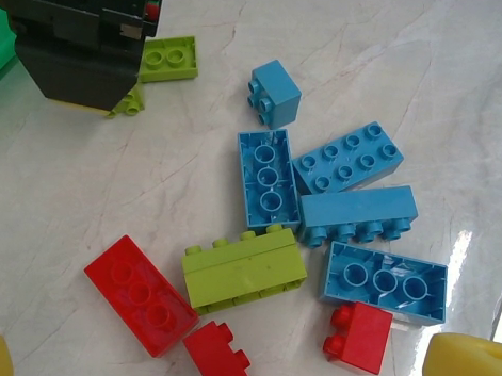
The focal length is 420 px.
### To get the red lego at (x=142, y=297) out of the picture by the longest sideways route, do I slide it right or left?
(1) left
(2) right
(2)

### Printed on a clear overhead transparency and flipped over, which side of the red lego at (x=142, y=297) would the blue lego at (x=270, y=196) show up on, right or left?
(1) left
(2) right
(1)

